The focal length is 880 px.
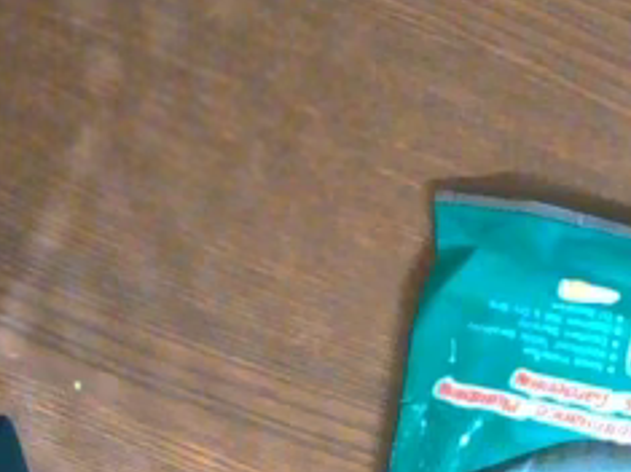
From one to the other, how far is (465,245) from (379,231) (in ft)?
0.12

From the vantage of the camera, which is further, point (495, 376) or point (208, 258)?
point (208, 258)

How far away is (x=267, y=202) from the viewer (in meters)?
0.34

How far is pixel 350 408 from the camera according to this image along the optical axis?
339 mm

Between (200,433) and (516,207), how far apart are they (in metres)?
0.15

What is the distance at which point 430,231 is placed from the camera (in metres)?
0.34

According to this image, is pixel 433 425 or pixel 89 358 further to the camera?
pixel 89 358

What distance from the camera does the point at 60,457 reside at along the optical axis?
1.156ft

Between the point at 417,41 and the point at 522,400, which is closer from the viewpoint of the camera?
the point at 522,400

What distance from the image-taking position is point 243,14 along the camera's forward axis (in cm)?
34.3

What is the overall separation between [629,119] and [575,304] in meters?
0.08

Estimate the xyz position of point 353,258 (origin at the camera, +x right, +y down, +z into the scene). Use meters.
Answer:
(0.016, 0.008, 0.339)

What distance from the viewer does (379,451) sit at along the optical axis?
0.34m

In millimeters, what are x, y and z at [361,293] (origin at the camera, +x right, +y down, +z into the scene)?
(19, 22, 338)

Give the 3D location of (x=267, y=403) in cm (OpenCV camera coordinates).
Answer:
(-1.6, 6.2, 34.3)

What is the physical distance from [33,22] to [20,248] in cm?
8.7

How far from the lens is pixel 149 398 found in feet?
1.14

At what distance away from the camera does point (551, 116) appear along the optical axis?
329 millimetres

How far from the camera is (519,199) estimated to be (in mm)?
331

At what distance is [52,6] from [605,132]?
0.22 metres
